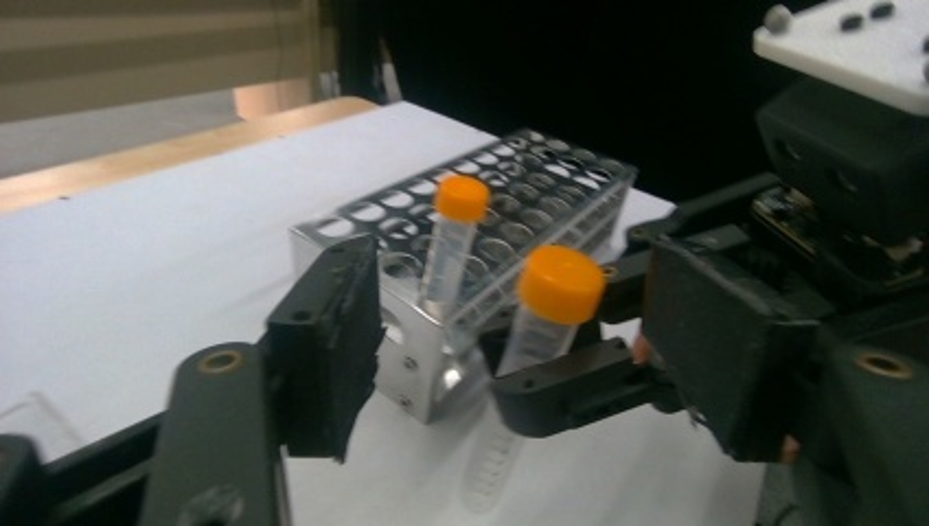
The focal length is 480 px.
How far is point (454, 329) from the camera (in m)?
0.219
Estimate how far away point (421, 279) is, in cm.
22.5
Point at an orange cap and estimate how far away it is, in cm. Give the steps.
Position in the image: (562, 281)
Edges: (523, 269), (599, 299)
Size in pixels = √((599 - 523)² + (299 - 269)²) = 82 px
Physical size ≈ 2.0 cm
Distance from the camera = focal length · physical size / size in pixels = 480 · 2.0 / 82 = 11.7 cm
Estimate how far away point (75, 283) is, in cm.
29.4
